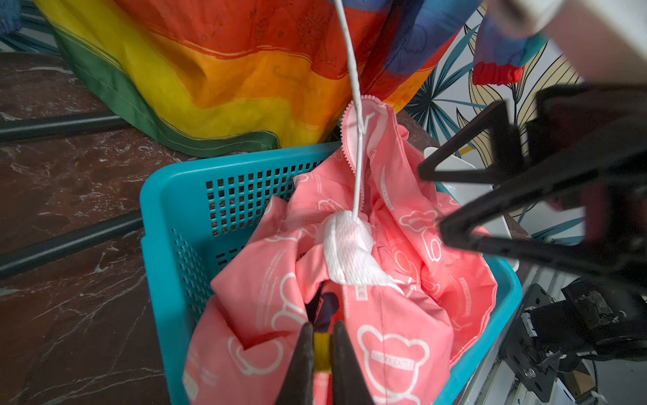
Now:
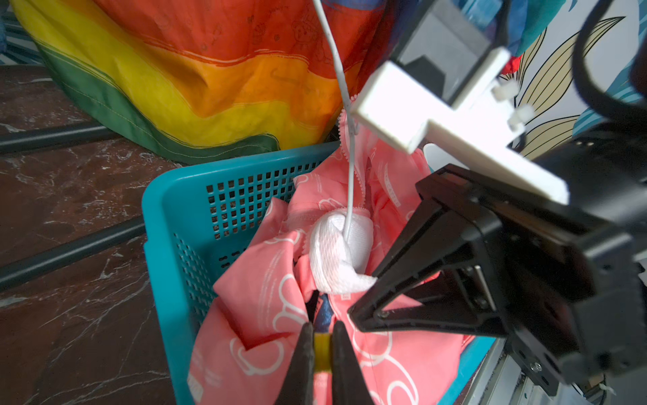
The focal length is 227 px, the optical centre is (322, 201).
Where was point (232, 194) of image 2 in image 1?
[231, 191]
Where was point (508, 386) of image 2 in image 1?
[502, 391]
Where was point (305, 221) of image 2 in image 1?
[305, 220]
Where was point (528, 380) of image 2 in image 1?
[521, 386]
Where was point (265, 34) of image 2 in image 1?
[270, 31]
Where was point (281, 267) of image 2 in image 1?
[282, 265]
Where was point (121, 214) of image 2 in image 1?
[118, 208]
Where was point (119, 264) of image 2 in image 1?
[114, 258]
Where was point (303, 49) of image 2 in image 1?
[306, 47]
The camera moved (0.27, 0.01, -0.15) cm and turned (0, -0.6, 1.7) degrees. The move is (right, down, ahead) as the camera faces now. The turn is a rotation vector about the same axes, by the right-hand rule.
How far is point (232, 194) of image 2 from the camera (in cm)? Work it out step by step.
Match in image 1: (231, 191)
Lens distortion: small
Without the rotation = (231, 191) rotated by (0, 0.6, -1.7) degrees = (233, 194)
Disparity in x = 233 − 232 = 1 px, too small to triangulate
Depth ≈ 25.6 cm
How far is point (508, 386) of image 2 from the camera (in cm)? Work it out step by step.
Match in image 1: (502, 391)
Lens distortion: small, but non-square pixels can throw off triangulation
Depth ≈ 30.3 cm
